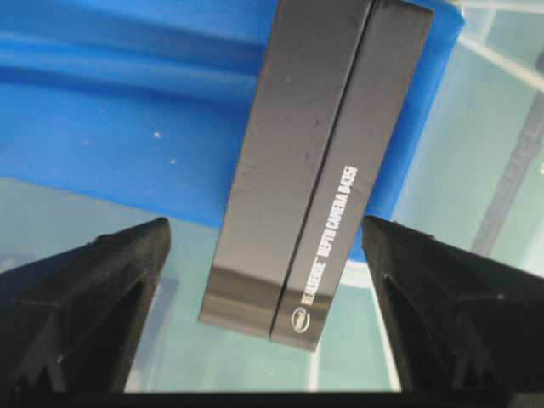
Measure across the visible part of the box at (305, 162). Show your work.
Real size ≈ 5.1 cm
Edge pixels: (242, 146), (375, 180)
Size in pixels = √((375 - 242)² + (180 - 146)²) = 137 px
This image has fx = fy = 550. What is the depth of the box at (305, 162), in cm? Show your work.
Distance = focal length · real size / size in pixels = 550 · 5.1 / 137 = 20.5 cm
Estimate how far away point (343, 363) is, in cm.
38.3
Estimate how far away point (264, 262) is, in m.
0.222
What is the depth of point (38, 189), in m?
0.334
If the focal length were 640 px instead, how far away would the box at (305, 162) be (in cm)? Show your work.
Distance = focal length · real size / size in pixels = 640 · 5.1 / 137 = 23.8 cm
